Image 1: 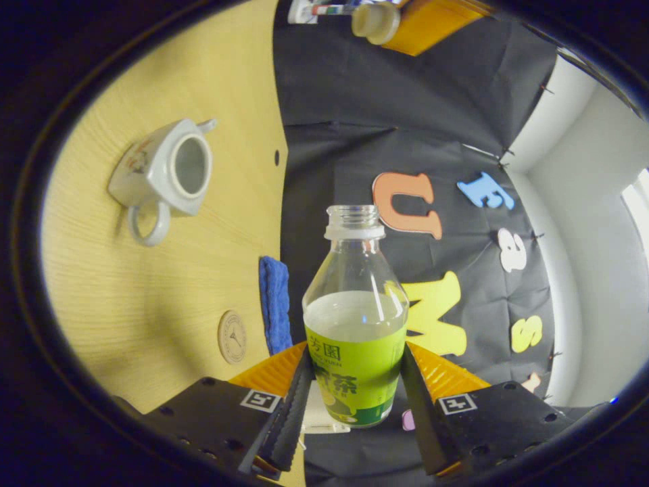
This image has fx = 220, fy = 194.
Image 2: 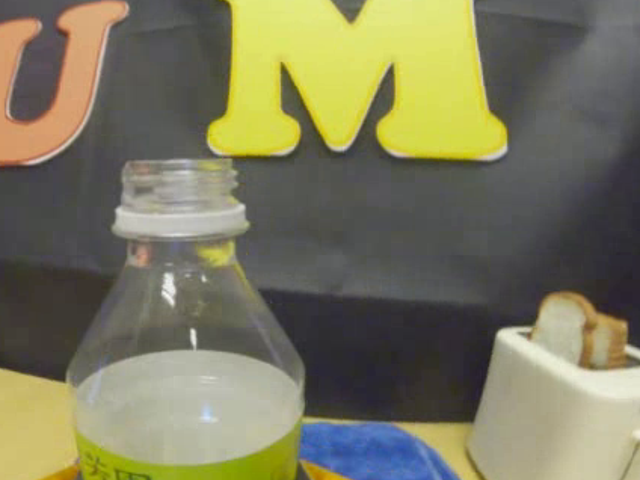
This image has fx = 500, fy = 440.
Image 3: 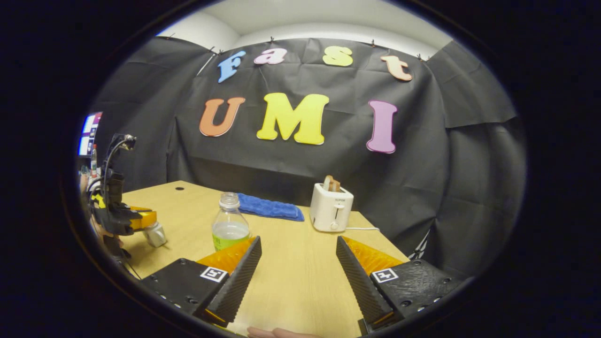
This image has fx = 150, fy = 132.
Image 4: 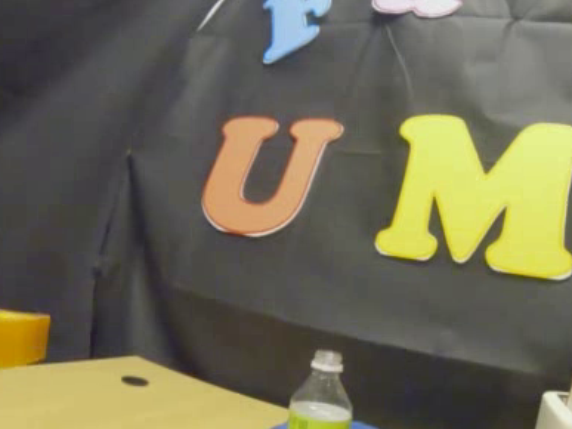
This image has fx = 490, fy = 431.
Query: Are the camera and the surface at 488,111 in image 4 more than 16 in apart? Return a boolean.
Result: True
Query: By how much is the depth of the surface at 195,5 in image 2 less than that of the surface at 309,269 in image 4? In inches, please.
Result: 12.9
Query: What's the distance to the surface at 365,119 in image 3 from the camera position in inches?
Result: 25.3
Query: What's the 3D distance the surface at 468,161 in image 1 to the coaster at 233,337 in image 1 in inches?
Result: 57.1
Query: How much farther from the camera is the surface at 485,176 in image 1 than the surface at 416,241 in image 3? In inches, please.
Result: 16.1
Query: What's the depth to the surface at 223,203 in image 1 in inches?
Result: 13.4
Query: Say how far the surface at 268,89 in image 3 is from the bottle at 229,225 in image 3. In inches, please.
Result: 33.8
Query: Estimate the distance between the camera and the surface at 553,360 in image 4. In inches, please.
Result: 23.9
